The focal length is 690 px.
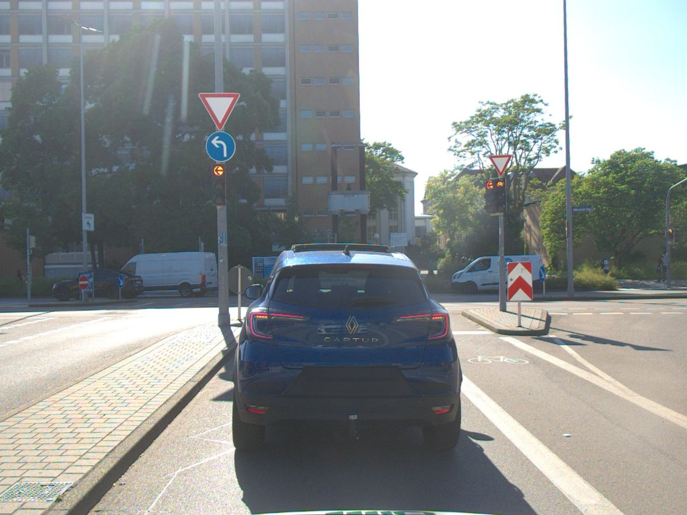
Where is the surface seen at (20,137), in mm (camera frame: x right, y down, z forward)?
(-23373, -8244, 50149)

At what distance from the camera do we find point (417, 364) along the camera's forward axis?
5007 millimetres

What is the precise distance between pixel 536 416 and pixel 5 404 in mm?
5481

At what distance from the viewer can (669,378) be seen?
8.73 meters

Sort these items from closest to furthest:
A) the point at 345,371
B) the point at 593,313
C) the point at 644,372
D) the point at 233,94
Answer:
1. the point at 345,371
2. the point at 644,372
3. the point at 233,94
4. the point at 593,313

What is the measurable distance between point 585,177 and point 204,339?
3839cm

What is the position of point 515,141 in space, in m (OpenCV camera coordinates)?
(16.92, -10.85, 67.93)

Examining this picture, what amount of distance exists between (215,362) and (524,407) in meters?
4.11

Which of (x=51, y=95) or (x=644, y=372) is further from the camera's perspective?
(x=51, y=95)

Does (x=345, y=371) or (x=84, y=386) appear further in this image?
(x=84, y=386)

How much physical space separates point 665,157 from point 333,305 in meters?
46.3

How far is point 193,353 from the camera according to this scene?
9983mm

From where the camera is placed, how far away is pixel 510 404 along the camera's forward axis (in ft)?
23.8

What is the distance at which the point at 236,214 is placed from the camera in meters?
53.1

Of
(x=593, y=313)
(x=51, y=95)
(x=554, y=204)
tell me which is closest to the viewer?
(x=593, y=313)

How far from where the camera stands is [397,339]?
16.5ft

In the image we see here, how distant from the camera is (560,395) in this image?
773cm

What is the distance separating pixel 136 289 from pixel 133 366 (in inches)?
1129

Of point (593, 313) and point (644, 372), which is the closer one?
point (644, 372)

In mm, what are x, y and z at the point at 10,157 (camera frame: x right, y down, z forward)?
(-24516, -7003, 50921)

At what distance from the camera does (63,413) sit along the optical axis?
628cm

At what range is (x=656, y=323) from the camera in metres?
15.1

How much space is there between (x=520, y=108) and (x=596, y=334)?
56806 millimetres
